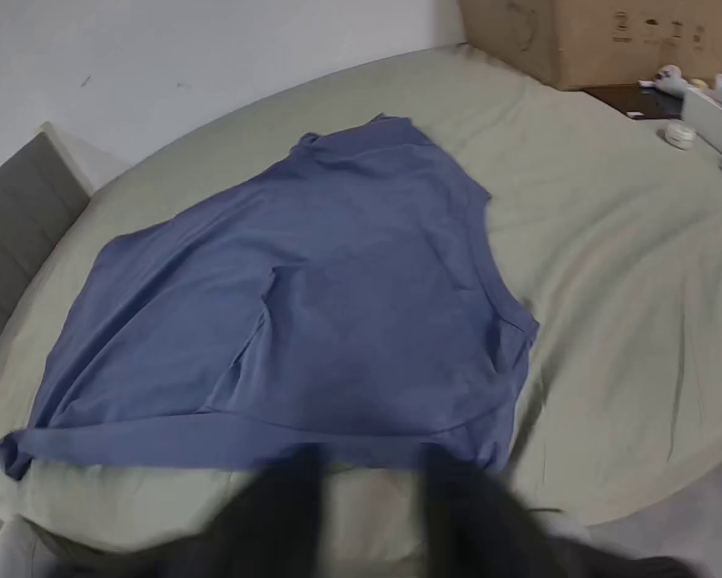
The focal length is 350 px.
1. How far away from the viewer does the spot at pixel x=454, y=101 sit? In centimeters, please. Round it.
55 cm.
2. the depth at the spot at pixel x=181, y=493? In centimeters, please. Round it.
22 cm.
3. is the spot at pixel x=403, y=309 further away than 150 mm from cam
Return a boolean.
True
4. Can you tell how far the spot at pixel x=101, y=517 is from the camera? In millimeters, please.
222 mm.
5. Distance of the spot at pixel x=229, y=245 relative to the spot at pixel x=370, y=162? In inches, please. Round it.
8 in.
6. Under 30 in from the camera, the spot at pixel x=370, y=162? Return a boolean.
True
